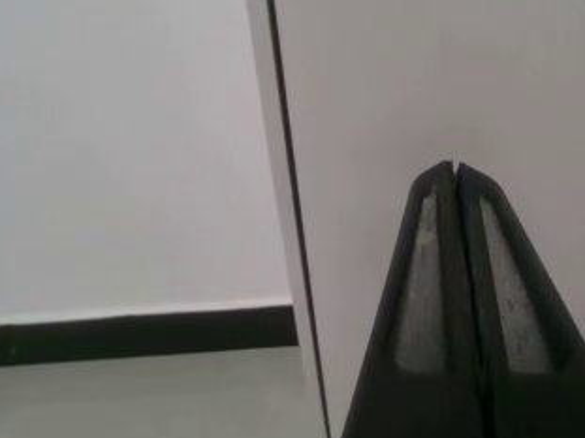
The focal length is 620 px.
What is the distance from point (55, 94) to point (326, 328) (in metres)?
0.37

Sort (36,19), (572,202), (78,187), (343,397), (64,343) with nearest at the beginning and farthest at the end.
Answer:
(572,202), (343,397), (36,19), (78,187), (64,343)

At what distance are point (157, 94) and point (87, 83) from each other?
0.198 ft

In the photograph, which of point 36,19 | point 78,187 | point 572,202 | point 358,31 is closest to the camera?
point 358,31

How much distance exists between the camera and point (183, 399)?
0.76m

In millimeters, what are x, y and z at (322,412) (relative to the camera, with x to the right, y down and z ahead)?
(22, 135, 436)

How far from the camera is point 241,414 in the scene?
73.1 centimetres

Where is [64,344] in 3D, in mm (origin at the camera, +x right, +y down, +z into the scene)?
(-261, 148, 790)

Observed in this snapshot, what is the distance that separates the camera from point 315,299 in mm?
373

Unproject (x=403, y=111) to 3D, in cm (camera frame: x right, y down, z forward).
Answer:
(5.5, -5.2, 29.9)

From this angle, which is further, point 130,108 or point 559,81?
point 130,108

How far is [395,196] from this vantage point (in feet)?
1.07

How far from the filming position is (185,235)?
2.300 ft

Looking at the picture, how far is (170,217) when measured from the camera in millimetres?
688

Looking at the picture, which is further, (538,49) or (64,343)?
(64,343)

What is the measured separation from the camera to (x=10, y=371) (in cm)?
82.4

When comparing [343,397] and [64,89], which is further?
[64,89]

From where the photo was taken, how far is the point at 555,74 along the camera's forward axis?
28.3cm

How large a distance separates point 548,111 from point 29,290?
0.64 meters

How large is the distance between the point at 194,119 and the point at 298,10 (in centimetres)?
35.9

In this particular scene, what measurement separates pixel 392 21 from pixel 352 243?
0.13 metres

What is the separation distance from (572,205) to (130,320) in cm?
56.8

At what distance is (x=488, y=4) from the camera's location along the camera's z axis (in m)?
0.27
